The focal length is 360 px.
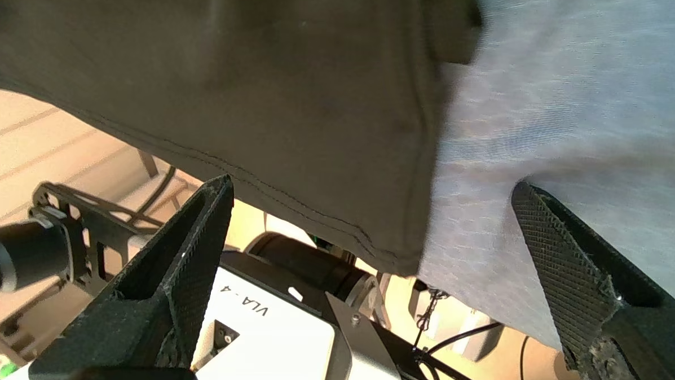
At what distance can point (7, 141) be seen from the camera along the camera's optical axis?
1.03 m

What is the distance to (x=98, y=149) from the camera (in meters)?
1.28

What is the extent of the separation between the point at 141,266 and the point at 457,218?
0.338ft

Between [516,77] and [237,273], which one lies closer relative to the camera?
[516,77]

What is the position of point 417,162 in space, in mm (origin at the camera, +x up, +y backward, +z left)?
(9, -125, -28)

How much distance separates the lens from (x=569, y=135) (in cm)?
9.1

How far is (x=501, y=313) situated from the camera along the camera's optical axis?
0.17 meters

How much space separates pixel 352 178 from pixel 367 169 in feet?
0.04

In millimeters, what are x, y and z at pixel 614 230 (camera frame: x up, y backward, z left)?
(-11, -102, -79)

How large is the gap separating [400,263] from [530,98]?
0.338 feet

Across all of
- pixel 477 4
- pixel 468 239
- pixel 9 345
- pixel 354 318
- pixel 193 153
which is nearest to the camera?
pixel 477 4

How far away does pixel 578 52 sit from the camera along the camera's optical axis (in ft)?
0.26

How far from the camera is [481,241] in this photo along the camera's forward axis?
135 millimetres

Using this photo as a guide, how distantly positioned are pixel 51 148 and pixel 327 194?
4.348ft

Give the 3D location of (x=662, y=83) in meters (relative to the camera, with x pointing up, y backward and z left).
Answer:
(0.022, -0.074, -0.069)

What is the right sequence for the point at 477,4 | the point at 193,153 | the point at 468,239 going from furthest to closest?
1. the point at 193,153
2. the point at 468,239
3. the point at 477,4

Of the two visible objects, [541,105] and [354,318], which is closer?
[541,105]

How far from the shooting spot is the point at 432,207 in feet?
0.45

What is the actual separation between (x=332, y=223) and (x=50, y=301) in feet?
4.40

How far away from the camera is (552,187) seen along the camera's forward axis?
104 millimetres

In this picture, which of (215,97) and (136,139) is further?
(136,139)

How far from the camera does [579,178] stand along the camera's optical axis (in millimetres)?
97

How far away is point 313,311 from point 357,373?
0.07 meters
